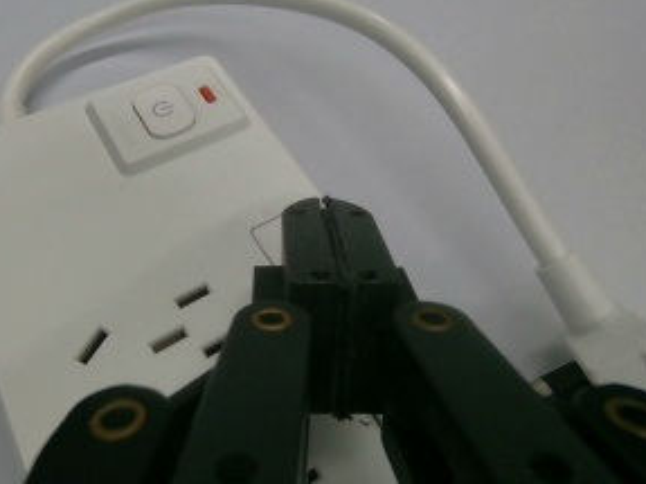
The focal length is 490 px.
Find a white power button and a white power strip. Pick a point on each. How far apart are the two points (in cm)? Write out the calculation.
White power button: at (160, 106), depth ≈ 13.5 cm
White power strip: at (111, 201), depth ≈ 12.1 cm
Offset in the image plane ≈ 2.8 cm
Depth offset = 13.5 - 12.1 = 1.4 cm
Straight-line distance = sqrt(offset in the image plane^2 + depth offset^2) = sqrt(2.8^2 + 1.4^2) = 3.1 cm
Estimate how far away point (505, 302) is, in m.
0.144
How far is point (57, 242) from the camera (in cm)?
11.4
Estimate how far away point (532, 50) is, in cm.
20.6
